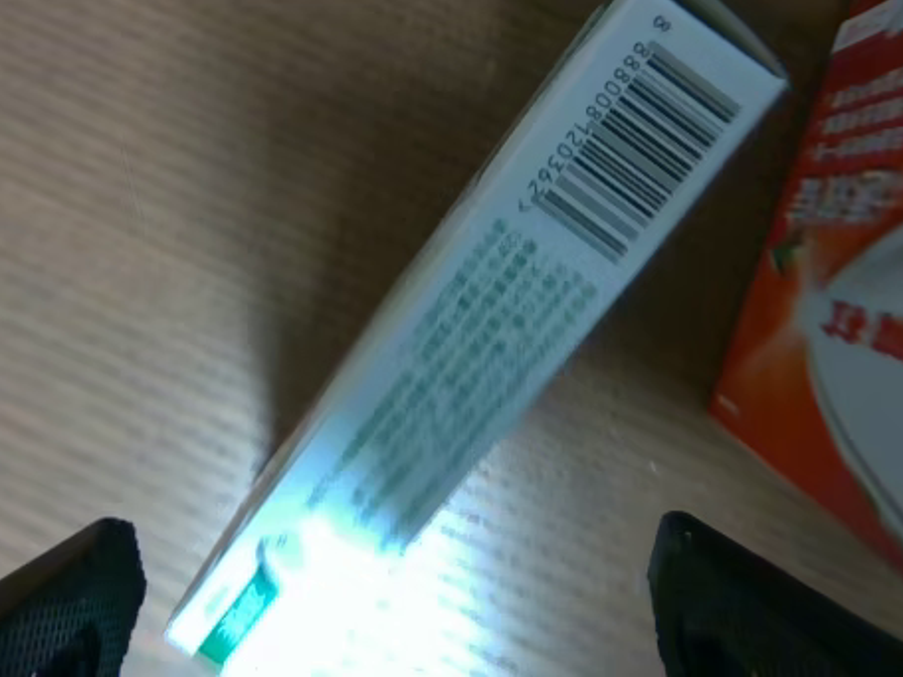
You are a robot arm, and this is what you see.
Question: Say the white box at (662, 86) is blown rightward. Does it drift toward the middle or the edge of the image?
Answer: The edge.

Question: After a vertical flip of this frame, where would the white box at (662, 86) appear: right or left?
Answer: Right.

